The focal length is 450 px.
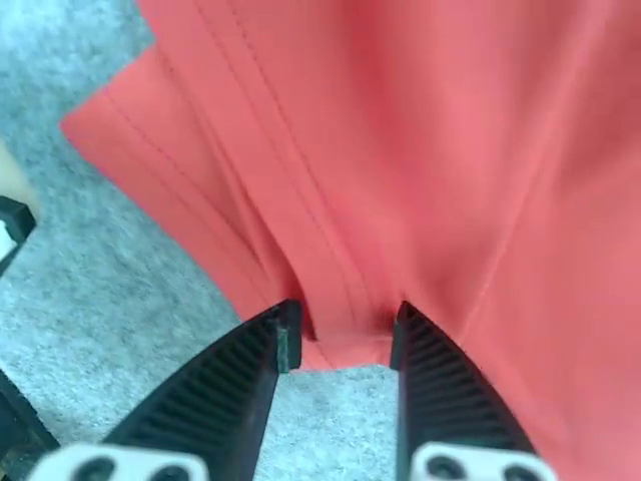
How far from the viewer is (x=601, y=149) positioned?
112 mm

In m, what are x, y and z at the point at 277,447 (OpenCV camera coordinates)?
(-0.023, 0.091, 0.200)

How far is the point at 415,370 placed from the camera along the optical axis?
0.331 ft

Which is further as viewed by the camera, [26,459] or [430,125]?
[26,459]

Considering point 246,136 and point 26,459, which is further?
point 26,459

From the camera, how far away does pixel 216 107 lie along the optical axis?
0.349ft

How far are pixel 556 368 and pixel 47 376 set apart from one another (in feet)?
0.639

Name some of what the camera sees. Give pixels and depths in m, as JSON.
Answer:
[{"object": "red shirt", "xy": [421, 131], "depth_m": 0.110}]

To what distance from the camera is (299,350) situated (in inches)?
4.94

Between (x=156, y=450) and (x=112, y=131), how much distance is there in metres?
0.079

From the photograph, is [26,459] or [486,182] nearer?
[486,182]

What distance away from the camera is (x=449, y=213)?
0.123 metres

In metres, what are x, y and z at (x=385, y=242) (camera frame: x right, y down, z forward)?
(0.016, 0.000, 0.129)

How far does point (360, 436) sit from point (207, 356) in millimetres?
112

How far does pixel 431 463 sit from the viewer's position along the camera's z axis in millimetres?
74

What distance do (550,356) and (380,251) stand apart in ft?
0.242

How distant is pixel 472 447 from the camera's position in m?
0.079

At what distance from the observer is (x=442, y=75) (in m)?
0.102
